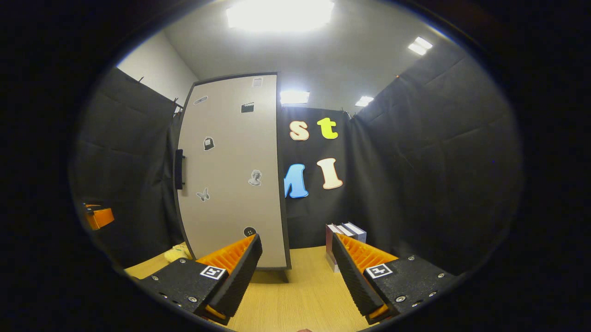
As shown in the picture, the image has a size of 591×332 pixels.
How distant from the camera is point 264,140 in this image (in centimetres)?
48.2

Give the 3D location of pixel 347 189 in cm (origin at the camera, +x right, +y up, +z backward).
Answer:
(46.3, -20.3, -127.8)

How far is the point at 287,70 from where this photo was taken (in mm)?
2052

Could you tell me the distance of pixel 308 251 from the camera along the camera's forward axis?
0.80 meters

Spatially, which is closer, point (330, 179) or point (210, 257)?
point (210, 257)

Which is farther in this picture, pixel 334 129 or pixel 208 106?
pixel 334 129

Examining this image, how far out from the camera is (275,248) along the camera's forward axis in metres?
0.45

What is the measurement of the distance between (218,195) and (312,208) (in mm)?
894

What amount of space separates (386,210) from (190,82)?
3.35 meters

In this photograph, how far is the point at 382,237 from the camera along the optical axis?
918 millimetres

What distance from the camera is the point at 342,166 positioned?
135.4 cm

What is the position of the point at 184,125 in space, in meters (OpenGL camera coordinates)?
(-0.450, 0.203, -0.450)

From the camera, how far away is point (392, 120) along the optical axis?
0.89 metres

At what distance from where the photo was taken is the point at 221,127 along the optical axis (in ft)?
1.53

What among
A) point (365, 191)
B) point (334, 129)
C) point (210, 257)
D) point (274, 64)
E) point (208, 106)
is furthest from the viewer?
point (274, 64)

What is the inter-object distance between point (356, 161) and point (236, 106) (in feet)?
3.86

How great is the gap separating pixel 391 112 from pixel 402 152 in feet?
1.16

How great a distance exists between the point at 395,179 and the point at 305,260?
34.04 inches

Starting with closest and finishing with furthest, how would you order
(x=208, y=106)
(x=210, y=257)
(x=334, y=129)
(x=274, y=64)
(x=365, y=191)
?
1. (x=210, y=257)
2. (x=208, y=106)
3. (x=365, y=191)
4. (x=334, y=129)
5. (x=274, y=64)

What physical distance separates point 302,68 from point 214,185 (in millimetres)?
2571

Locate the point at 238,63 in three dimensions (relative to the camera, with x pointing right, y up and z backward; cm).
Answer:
(-95.1, 200.4, -172.9)

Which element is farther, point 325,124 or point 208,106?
point 325,124

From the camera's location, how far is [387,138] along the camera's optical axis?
3.224 feet
